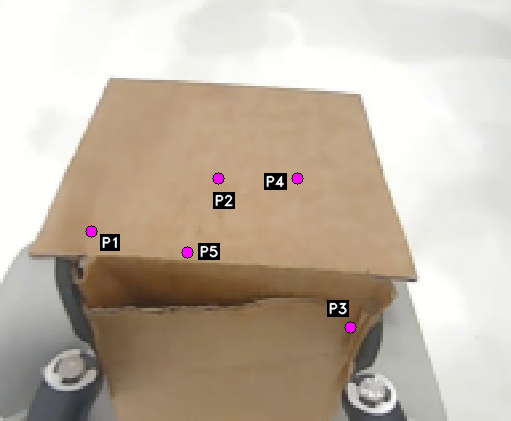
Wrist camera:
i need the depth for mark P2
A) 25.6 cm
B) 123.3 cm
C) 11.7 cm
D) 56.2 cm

C) 11.7 cm

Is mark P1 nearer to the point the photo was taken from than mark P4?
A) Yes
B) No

A) Yes

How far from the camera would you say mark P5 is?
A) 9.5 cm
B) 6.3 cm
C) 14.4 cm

A) 9.5 cm

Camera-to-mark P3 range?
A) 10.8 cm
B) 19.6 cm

A) 10.8 cm

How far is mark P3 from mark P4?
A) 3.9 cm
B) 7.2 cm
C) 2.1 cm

A) 3.9 cm

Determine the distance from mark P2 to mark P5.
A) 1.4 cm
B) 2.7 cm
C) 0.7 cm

B) 2.7 cm

